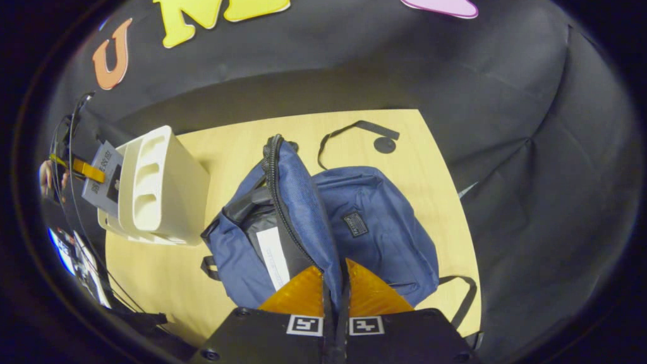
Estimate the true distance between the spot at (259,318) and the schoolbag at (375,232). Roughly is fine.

31 cm

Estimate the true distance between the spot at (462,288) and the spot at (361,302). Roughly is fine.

38 cm

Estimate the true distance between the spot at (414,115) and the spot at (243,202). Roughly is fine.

54 cm

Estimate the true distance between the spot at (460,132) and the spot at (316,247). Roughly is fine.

67 cm

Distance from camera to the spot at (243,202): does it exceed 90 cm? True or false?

false

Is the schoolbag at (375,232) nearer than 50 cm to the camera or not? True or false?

true

